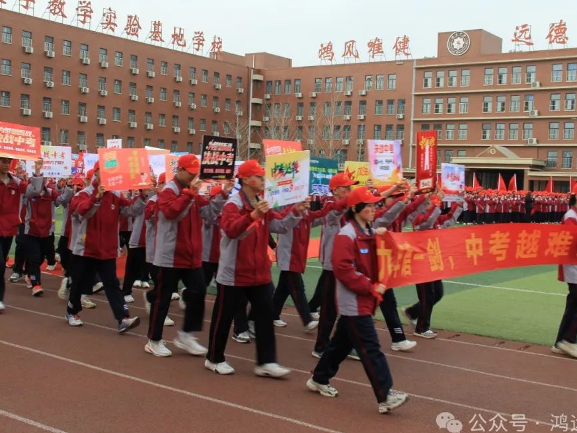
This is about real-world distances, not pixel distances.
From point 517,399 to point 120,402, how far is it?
3293 millimetres

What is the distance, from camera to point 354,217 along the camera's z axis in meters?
5.45

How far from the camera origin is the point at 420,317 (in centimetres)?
831

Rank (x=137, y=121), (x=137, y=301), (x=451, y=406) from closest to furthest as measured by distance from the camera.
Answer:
1. (x=451, y=406)
2. (x=137, y=301)
3. (x=137, y=121)

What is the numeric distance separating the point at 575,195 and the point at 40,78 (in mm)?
54989

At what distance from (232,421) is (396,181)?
4.22 m

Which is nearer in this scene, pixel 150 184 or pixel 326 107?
pixel 150 184

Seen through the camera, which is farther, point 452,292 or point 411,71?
point 411,71

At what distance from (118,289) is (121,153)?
1547mm

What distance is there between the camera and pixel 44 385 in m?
5.77

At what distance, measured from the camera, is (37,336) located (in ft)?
24.8

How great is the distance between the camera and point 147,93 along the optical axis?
212 feet

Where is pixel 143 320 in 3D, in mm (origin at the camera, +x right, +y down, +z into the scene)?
(-1852, 1336, 8823)

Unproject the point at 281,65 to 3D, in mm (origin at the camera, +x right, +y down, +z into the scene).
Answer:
(-743, -17049, 77393)

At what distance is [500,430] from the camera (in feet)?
16.7

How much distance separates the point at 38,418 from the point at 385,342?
13.8 feet

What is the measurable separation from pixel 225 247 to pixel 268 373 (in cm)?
120

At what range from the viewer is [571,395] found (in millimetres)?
5990

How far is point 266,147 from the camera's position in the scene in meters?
8.45

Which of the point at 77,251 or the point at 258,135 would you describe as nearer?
the point at 77,251

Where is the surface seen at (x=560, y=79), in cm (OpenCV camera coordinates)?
(2338, -1178, 5889)

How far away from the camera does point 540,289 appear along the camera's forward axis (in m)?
12.3

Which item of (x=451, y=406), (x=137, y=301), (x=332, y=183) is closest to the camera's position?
(x=451, y=406)
